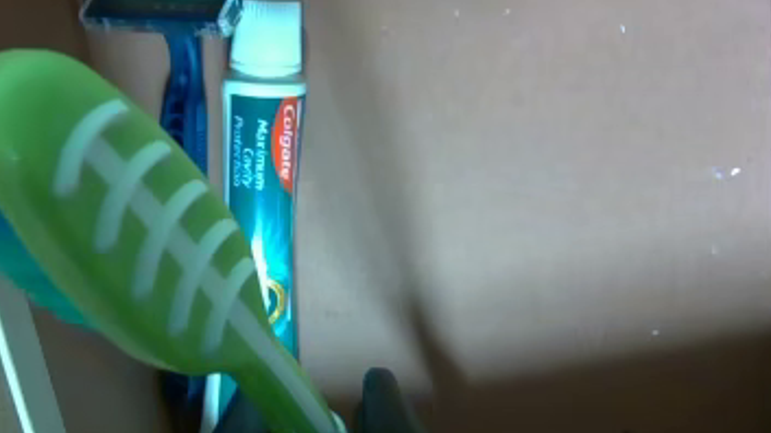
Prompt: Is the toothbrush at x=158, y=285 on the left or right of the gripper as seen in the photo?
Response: The answer is left.

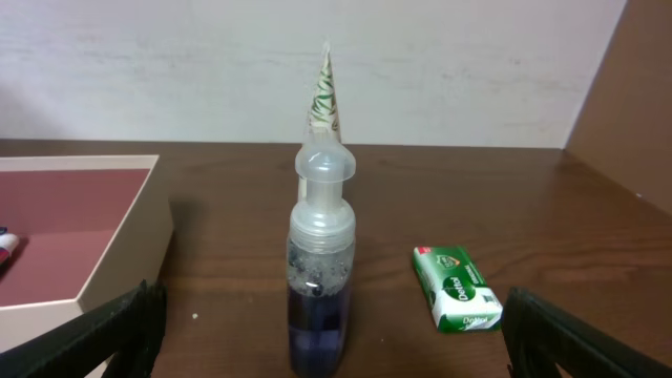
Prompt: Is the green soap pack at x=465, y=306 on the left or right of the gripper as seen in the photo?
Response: The answer is right.

